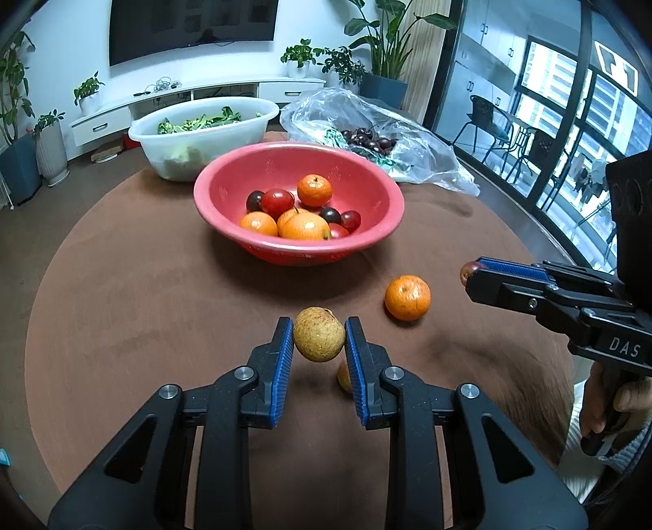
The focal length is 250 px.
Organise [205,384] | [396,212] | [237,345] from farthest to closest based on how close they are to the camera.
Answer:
[396,212] → [237,345] → [205,384]

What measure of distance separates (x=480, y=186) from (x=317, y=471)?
2.246m

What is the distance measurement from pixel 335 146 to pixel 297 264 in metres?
0.187

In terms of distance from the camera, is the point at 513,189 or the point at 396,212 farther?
the point at 513,189

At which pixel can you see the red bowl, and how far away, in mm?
(379, 196), 250 mm

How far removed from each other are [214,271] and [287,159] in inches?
6.54

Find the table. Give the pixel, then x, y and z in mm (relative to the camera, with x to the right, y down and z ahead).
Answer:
[122,306], at (-172, 39, 171)

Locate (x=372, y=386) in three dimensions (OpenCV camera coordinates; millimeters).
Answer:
(17, 40, 73)

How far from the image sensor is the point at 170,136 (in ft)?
0.731

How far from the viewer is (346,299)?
20.9cm

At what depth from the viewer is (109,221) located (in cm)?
24.1

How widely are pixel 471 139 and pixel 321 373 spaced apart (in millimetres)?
3210

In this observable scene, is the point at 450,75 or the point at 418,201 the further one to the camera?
the point at 450,75

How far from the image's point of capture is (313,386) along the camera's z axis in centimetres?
15.6

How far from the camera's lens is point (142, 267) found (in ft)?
0.665

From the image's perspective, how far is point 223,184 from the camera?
0.792 ft

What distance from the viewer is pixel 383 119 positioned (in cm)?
37.1

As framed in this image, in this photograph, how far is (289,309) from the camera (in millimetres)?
196

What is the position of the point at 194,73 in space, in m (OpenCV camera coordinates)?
(-0.974, -1.487, 1.391)
